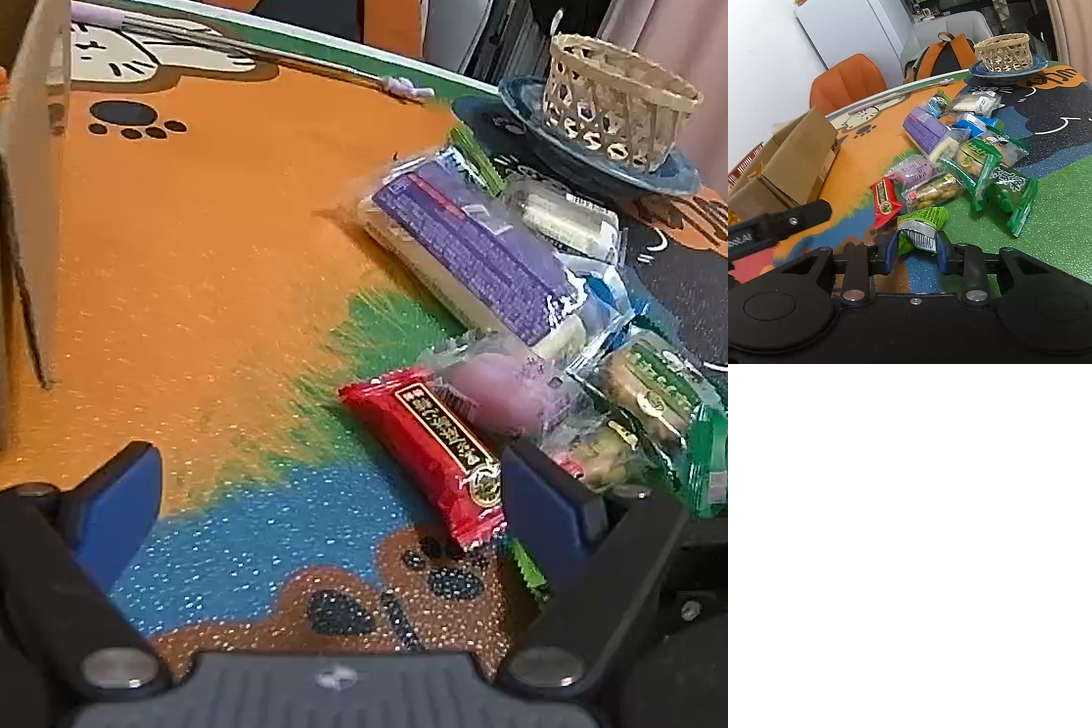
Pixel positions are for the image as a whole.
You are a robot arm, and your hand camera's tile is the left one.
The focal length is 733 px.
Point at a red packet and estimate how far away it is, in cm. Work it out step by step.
Location: (433, 437)
Edges: (406, 472), (466, 424)
Apparent span = sqrt((466 - 406)^2 + (472 - 424)^2) = 77 px
True span ≈ 2.3 cm
Distance from the camera = focal length * true span / apparent span = 733 * 2.3 / 77 = 21.9 cm
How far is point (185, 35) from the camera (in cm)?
46.8
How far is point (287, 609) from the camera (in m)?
0.18
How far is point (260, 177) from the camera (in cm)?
35.1
